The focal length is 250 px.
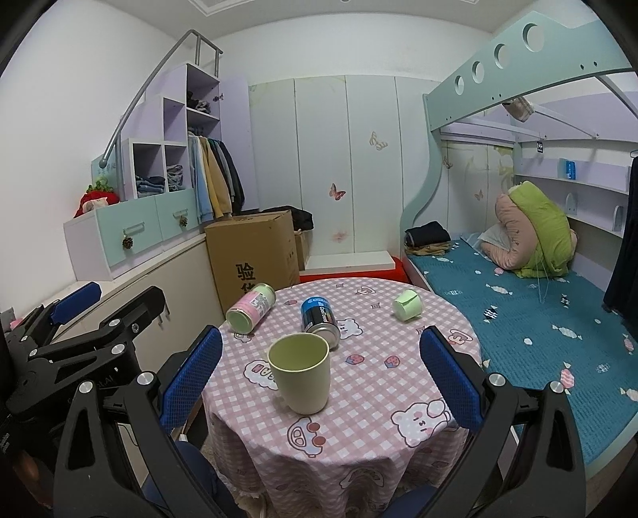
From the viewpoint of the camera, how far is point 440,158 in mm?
1667

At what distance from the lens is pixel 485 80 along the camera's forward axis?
715 mm

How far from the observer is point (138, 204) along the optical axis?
880 millimetres

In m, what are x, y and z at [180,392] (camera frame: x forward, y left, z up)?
(0.069, 0.050, -0.048)

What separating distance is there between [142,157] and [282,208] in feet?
3.616

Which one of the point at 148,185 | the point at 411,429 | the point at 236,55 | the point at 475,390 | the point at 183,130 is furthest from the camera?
the point at 236,55

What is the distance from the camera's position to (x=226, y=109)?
5.243ft

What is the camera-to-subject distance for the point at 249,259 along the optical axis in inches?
51.16

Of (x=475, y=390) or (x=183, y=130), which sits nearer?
(x=475, y=390)

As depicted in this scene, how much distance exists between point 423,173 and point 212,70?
6.525ft

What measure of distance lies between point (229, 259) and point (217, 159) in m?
0.740

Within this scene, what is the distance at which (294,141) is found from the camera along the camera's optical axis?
1.748m

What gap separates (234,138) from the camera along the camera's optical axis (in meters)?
1.681

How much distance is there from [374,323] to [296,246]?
3.875 ft

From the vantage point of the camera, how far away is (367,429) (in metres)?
0.267

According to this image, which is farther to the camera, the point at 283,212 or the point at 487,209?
the point at 487,209

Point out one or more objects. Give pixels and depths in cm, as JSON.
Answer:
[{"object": "table", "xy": [383, 430], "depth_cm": 26.0}, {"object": "small light-green cup", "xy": [407, 304], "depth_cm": 48.4}]

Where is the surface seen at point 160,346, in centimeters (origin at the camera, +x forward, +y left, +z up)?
(85.2, 68.1, -37.8)
